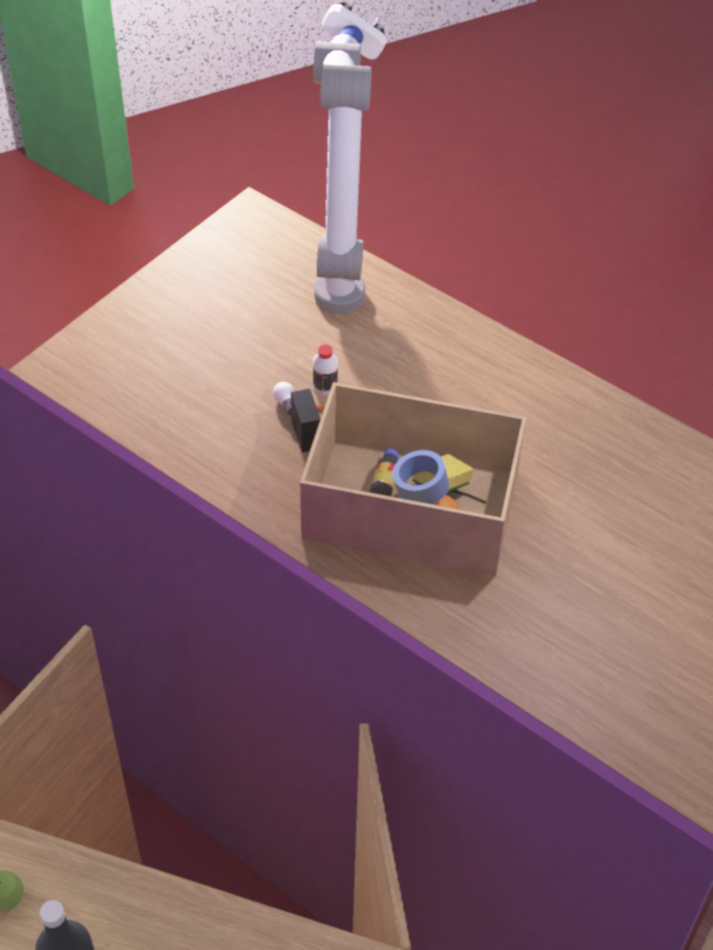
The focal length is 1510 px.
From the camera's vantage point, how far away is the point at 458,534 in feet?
9.13

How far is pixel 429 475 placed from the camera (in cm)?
287.6

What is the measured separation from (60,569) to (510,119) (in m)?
2.79

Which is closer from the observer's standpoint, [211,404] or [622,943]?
[622,943]

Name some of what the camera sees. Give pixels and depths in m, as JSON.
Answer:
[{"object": "bulb", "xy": [283, 395], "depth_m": 3.092}]

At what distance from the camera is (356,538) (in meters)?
2.86

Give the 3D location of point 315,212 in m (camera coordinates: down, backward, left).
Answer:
(-0.838, -4.818, 0.132)

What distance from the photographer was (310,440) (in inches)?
118.85

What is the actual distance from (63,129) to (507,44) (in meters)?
1.69

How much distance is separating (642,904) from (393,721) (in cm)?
48.2

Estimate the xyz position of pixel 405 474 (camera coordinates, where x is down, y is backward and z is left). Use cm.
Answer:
(-0.1, -286.1, -9.2)

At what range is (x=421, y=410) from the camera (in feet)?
9.61

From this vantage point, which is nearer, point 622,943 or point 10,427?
point 622,943

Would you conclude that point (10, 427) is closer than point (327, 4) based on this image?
Yes

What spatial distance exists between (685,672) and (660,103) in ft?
9.90

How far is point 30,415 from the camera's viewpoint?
2.64 m

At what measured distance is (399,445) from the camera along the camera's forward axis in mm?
3022

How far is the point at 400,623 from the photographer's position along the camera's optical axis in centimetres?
278.1
